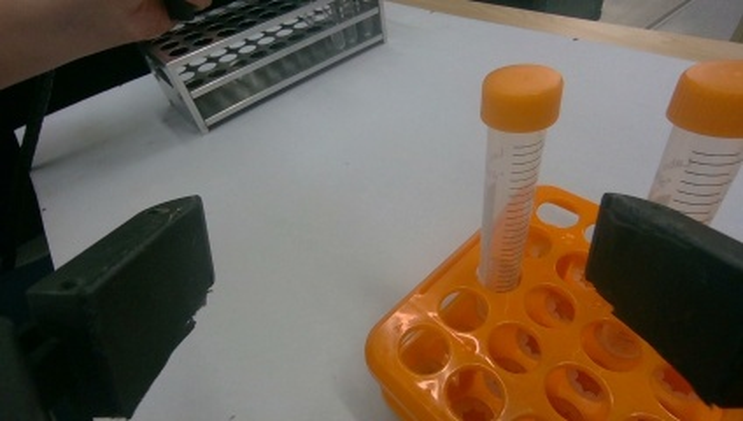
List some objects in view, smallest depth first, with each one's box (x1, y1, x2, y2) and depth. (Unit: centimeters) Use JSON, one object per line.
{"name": "orange-capped centrifuge tube", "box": [648, 60, 743, 223], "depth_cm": 9.4}
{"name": "orange-capped centrifuge tube", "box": [478, 65, 563, 291], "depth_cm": 9.8}
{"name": "orange tube rack", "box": [366, 186, 743, 421], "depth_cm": 13.1}
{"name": "metal test tube rack", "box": [144, 0, 386, 133], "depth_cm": 35.4}

